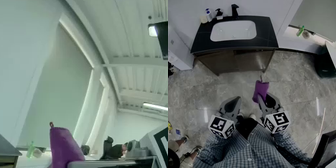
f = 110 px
In this image, the depth of point [64, 122] is roughly 6.7 ft.
The depth of point [23, 118] is 3.3 ft.
In this image, the depth of point [85, 121] is roughly 8.7 ft.
The distance of point [64, 122] from point [77, 95] is about 2.1 ft.
Point [100, 128] sits deeper in the scene than point [123, 153], by 3.0 ft.
Point [77, 95] is at a depth of 8.0 ft.
Seen from the camera, point [77, 74] lies at a depth of 7.9 ft.
The actual distance between point [85, 121] and point [100, 128] is close to 4.6 ft.
